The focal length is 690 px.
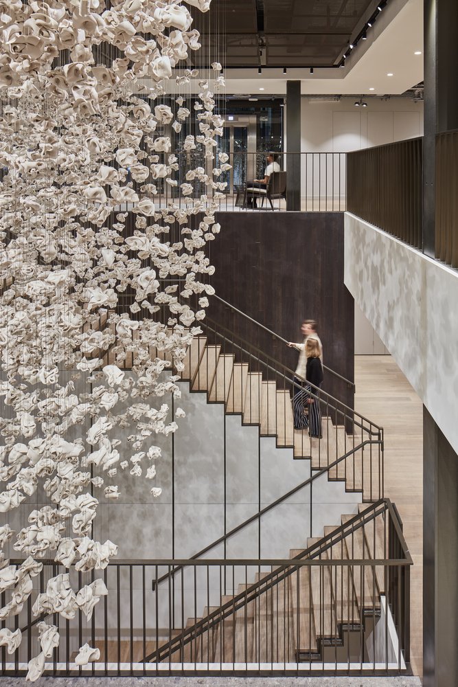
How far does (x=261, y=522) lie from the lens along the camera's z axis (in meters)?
8.47

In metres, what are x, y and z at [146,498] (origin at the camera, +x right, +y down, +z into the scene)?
(-0.98, 1.85, 8.28)

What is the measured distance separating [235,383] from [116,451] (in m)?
7.06

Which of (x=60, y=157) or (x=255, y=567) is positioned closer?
(x=60, y=157)

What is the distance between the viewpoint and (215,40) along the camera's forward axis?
293 inches

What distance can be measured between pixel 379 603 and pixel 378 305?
2.97 metres

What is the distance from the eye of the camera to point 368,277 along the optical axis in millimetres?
7945

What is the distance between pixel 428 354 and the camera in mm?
4840

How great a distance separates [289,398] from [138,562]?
17.2ft

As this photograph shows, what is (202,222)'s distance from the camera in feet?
14.6

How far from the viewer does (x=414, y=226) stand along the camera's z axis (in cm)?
575

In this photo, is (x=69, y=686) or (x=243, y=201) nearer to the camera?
(x=69, y=686)

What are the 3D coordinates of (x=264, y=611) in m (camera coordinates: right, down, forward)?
(0.38, 2.87, 7.45)

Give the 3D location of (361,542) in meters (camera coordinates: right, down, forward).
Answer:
(1.52, 2.28, 7.95)

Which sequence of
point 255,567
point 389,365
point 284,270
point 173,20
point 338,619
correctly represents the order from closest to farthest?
point 173,20, point 338,619, point 255,567, point 284,270, point 389,365

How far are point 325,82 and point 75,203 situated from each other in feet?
37.3

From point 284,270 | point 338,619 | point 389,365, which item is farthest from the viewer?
point 389,365

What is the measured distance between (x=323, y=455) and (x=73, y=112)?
7.19 m

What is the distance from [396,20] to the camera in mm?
8391

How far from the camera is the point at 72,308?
9.60 feet

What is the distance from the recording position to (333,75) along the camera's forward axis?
12555mm

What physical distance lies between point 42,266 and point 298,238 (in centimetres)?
848

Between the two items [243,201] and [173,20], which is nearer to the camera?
[173,20]
